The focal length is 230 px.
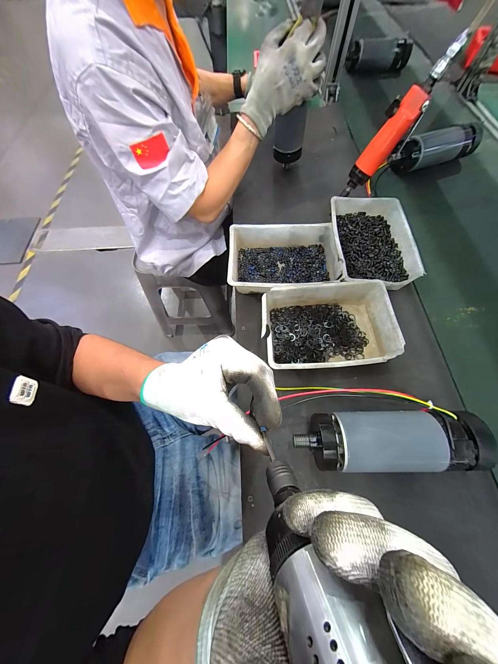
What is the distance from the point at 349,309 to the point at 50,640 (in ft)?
1.635

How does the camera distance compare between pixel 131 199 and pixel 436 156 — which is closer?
pixel 131 199

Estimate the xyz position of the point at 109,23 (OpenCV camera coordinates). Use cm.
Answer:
(-18.7, -41.5, 31.3)

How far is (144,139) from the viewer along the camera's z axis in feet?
1.234

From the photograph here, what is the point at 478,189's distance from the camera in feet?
1.959

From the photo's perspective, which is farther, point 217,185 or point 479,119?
point 479,119

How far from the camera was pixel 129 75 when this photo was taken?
33.4cm

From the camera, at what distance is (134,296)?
4.851 feet

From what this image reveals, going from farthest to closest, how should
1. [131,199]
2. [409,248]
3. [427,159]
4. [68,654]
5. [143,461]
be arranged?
[427,159], [131,199], [409,248], [143,461], [68,654]

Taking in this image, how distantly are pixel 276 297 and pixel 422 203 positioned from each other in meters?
0.495

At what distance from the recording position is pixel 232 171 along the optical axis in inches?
18.72

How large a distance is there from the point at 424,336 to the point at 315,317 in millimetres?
199

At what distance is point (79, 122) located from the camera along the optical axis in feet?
1.289

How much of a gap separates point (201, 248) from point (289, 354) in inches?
17.08

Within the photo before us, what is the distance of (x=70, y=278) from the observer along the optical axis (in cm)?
153.1

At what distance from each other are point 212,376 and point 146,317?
1417 millimetres

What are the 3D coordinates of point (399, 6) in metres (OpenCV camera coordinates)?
(0.800, -1.723, 1.231)

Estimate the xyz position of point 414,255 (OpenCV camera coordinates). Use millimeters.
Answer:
(301, -139, 423)

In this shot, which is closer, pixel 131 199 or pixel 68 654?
pixel 68 654

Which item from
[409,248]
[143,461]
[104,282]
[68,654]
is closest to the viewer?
[68,654]

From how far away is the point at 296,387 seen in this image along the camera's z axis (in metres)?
0.371

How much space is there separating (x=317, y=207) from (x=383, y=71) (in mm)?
828

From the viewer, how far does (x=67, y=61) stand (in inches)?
12.49
